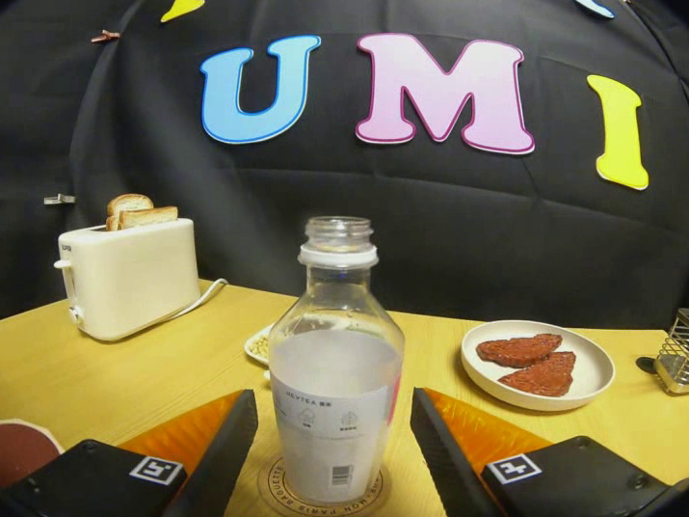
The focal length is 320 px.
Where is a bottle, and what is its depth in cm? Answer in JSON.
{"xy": [337, 360], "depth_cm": 10.7}
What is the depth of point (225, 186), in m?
0.65
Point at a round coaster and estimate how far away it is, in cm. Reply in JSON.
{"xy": [284, 497], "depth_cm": 13.2}
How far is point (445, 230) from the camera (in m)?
0.55
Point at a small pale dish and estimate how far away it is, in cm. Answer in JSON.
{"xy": [257, 345], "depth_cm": 33.1}
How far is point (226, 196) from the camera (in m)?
0.65
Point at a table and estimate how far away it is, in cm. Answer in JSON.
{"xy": [101, 379], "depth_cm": 24.7}
